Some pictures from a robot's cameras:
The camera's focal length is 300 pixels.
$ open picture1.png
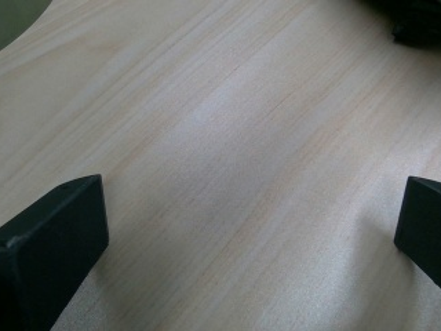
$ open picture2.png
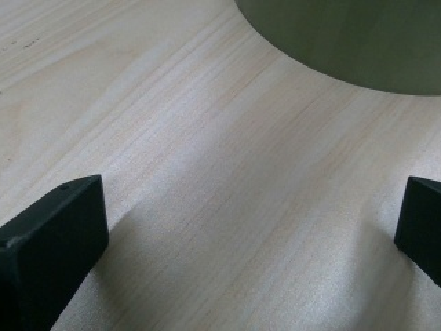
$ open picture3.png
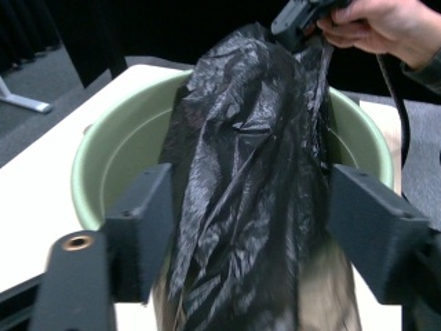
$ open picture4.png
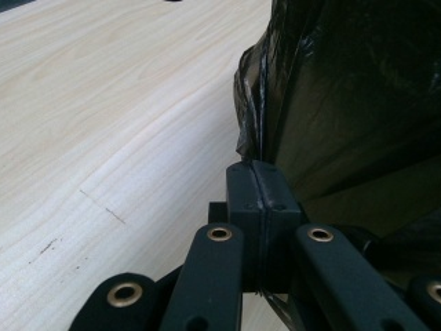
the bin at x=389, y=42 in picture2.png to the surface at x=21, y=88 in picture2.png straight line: 0.145m
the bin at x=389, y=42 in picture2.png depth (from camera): 0.104m
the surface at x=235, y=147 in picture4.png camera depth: 0.277m
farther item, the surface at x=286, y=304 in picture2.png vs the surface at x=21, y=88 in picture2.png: The surface at x=21, y=88 in picture2.png
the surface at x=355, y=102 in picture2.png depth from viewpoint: 0.121m
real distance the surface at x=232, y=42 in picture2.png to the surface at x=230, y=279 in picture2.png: 0.103m
